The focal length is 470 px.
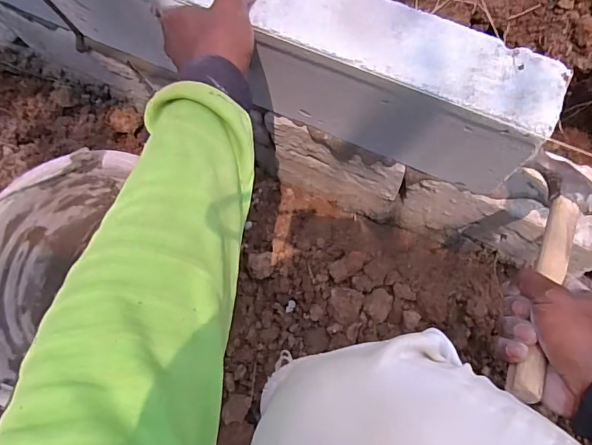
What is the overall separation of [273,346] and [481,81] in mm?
393

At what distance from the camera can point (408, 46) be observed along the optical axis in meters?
0.404

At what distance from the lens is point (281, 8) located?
0.431 m

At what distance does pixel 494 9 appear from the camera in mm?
563

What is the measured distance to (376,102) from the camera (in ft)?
1.512

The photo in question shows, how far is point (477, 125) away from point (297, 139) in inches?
12.04

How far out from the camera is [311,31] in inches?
16.58

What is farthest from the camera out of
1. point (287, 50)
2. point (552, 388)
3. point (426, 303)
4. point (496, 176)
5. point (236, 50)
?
point (426, 303)

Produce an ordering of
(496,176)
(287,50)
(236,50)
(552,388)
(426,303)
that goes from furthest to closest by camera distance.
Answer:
1. (426,303)
2. (496,176)
3. (287,50)
4. (236,50)
5. (552,388)

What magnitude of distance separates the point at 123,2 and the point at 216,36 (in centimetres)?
19.8

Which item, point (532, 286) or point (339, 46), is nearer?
point (532, 286)

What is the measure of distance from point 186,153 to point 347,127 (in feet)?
0.944

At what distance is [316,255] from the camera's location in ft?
2.059

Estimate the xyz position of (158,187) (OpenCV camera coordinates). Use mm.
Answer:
(-85, -23, 301)

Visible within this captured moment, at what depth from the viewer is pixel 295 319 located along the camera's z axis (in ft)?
1.978

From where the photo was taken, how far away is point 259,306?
0.621 m

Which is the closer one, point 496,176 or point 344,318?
point 496,176

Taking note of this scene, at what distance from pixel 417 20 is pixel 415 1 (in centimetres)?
21.3

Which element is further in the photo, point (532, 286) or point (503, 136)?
point (503, 136)

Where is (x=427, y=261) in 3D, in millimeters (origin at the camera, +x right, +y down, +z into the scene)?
(189, 54, 652)

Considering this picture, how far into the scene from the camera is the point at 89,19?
62.6 centimetres

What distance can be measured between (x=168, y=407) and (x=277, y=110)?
0.450 m

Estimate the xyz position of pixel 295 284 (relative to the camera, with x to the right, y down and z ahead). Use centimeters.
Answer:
(0.2, 7.9, 61.0)
